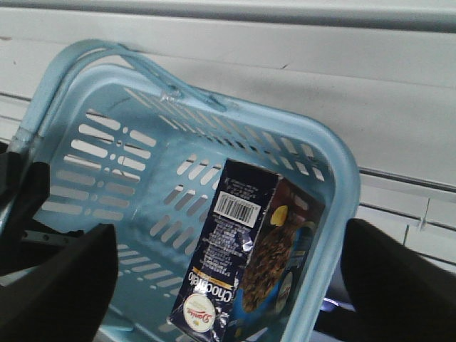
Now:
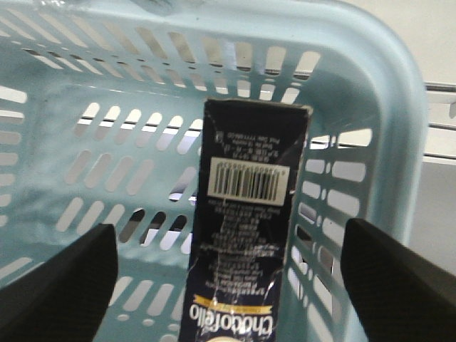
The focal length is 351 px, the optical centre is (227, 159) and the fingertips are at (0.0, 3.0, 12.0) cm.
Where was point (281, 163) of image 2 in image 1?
[256, 202]
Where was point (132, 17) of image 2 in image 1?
[206, 110]
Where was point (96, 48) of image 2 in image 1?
[196, 122]
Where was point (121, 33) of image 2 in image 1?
[204, 117]
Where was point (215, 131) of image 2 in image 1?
[226, 177]
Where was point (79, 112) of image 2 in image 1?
[183, 158]
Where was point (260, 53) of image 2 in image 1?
[277, 140]
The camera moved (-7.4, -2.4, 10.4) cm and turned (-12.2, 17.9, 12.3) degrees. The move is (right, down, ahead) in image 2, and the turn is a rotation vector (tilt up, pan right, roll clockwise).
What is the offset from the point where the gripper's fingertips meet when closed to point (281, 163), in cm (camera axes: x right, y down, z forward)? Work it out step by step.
Same point in image 1: (256, 202)
Lens distortion: small
Without the rotation = (256, 202) rotated by (12.2, -17.9, -12.3) degrees = (146, 132)
Parallax in x = 146 - 281 = -135 px
Pixels from centre = 146 - 227 = -81 px
Depth = (focal length * move right - pixels from centre * move ahead) / parallax = (351 * (-7.4) - (-81) * 10.4) / (-135) = (-2597.4 - (-842.4)) / (-135) = -1755 / (-135) = 13.0 cm
Right of the camera = (x - centre x) * depth / focal length = (281 - 227) * 13.0 / 351 = 2.0 cm
Down from the camera = (y - centre y) * depth / focal length = (163 - 159) * 13.0 / 351 = 0.1 cm
From the fingertips = (right, down, depth) - fingertips = (2.0, 0.1, 13.0) - (0.0, 3.0, 12.0) = (2.0, -2.9, 1.0) cm
If I closed now, would that point be between the fingertips? no
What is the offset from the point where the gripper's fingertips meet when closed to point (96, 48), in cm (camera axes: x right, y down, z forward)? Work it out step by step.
Same point in image 1: (196, 122)
Lens distortion: small
Without the rotation = (196, 122) rotated by (12.2, -17.9, -12.3) degrees = (57, 58)
Parallax in x = 57 - 96 = -39 px
Pixels from centre = 57 - 227 = -170 px
Depth = (focal length * move right - pixels from centre * move ahead) / parallax = (351 * (-7.4) - (-170) * 10.4) / (-39) = (-2597.4 - (-1768)) / (-39) = -829.4 / (-39) = 21.3 cm
Right of the camera = (x - centre x) * depth / focal length = (96 - 227) * 21.3 / 351 = -7.9 cm
Down from the camera = (y - centre y) * depth / focal length = (48 - 159) * 21.3 / 351 = -6.7 cm
From the fingertips = (right, down, depth) - fingertips = (-7.9, -6.7, 21.3) - (0.0, 3.0, 12.0) = (-7.9, -9.7, 9.3) cm
If I closed now, would that point be between the fingertips? no
